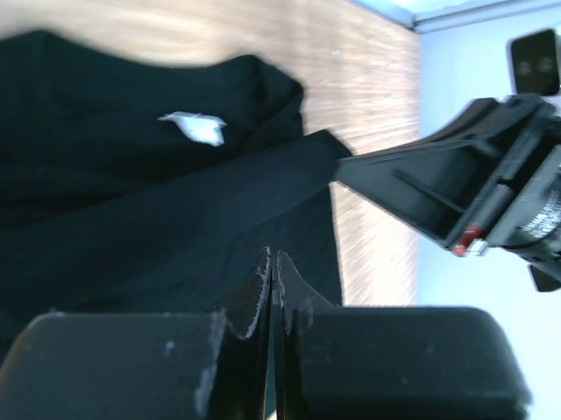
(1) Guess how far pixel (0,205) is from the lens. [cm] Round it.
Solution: About 14 cm from the camera.
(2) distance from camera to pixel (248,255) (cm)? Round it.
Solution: Close to 24 cm.
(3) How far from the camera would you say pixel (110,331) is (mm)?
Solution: Roughly 33 mm.
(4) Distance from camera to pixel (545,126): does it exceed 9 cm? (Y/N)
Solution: Y
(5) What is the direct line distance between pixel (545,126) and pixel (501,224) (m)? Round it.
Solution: Somewhere around 0.06 m.
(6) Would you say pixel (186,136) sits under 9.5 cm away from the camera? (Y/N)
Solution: N
